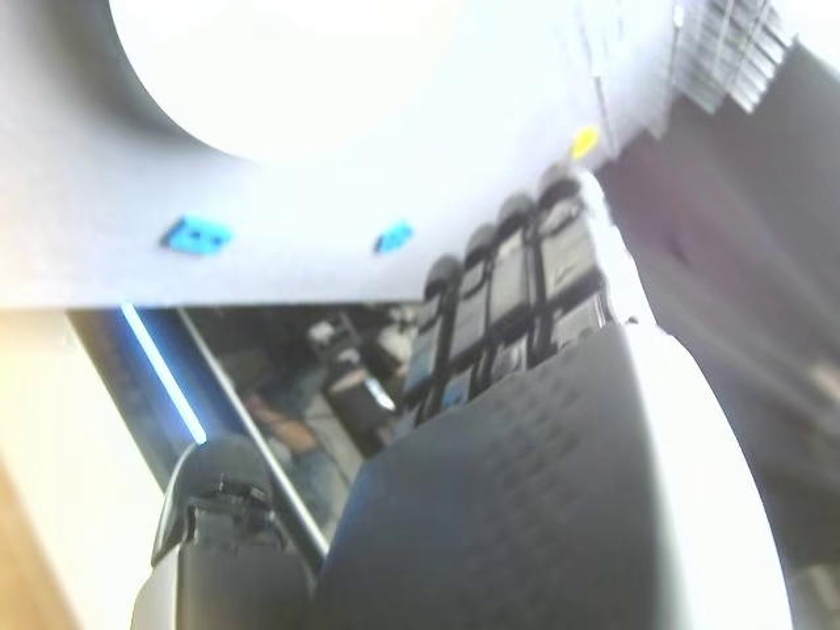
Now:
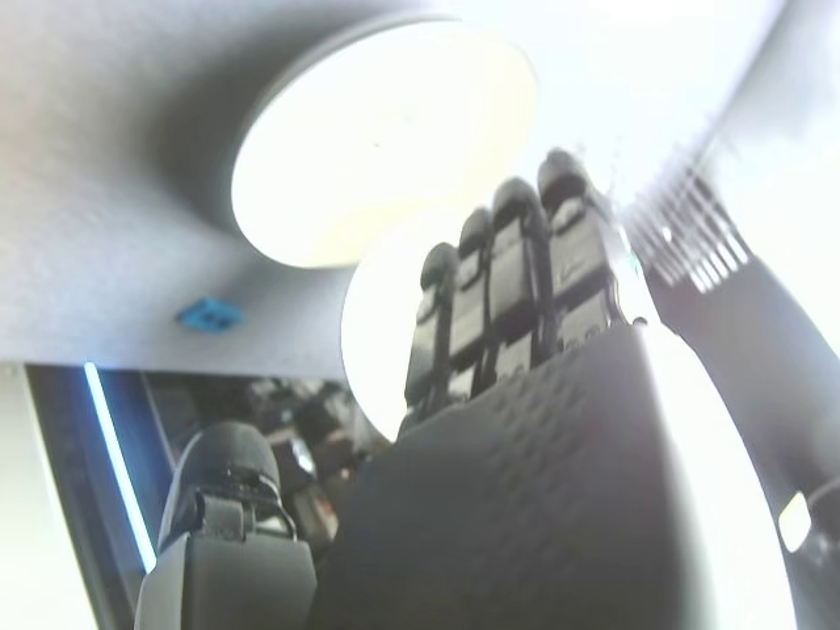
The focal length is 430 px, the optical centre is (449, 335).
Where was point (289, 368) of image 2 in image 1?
[316, 289]
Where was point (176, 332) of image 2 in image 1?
[169, 258]
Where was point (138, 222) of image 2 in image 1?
[60, 124]
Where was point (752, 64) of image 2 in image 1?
out of view
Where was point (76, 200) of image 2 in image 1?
out of view
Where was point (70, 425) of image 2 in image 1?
[131, 379]
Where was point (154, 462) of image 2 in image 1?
[219, 402]
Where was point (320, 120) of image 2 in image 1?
out of view
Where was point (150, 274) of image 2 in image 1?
[107, 190]
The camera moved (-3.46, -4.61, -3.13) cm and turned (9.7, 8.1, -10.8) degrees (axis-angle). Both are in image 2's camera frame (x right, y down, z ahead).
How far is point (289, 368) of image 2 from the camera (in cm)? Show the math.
In image 1: (316, 289)
Lens distortion: small
Without the rotation = (316, 289) rotated by (-9.7, -8.1, 10.8) degrees = (252, 330)
Parallax in y = 330 - 368 = -38 px
Pixels from centre = 330 - 335 = -5 px
Depth = (focal length * move down - pixels from centre * move ahead) / parallax = (430 * (-4.61) - (-5) * (-3.13)) / (-38) = (-1982.3 - 15.65) / (-38) = -1997.95 / (-38) = 52.6 cm
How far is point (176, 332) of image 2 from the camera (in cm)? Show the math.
In image 1: (169, 258)
Lens distortion: small
Without the rotation = (169, 258) rotated by (-9.7, -8.1, 10.8) degrees = (98, 266)
Parallax in x = 98 - 176 = -78 px
Pixels from centre = 98 - 449 = -351 px
Depth = (focal length * move right - pixels from centre * move ahead) / parallax = (430 * (-3.46) - (-351) * (-3.13)) / (-78) = (-1487.8 - 1098.63) / (-78) = -2586.43 / (-78) = 33.2 cm
